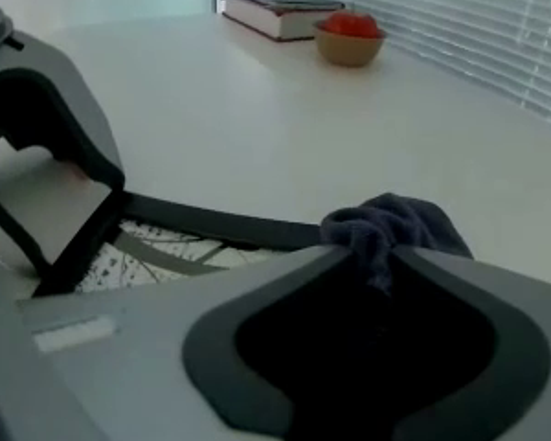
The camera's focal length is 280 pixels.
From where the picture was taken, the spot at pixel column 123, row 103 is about twenty-six centimetres away.
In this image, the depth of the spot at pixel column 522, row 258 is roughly thirteen centimetres.
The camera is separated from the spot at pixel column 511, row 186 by seventeen centimetres.
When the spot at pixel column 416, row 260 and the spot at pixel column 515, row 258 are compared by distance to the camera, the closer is the spot at pixel column 416, row 260.
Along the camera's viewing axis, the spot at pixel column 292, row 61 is thirty-five centimetres out.
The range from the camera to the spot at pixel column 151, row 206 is sixteen centimetres.
